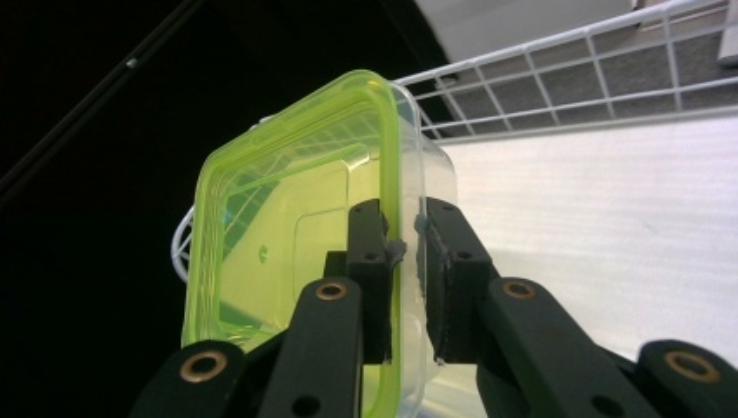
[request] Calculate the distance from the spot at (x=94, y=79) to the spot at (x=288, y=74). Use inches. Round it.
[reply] 23 in
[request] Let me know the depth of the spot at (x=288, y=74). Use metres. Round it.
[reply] 1.33 m
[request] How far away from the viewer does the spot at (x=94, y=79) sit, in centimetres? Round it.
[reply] 95 cm
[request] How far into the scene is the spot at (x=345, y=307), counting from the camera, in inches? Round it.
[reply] 3 in
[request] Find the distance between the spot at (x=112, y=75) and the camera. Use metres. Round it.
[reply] 0.97 m
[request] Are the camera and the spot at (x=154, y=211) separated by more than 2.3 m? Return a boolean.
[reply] false
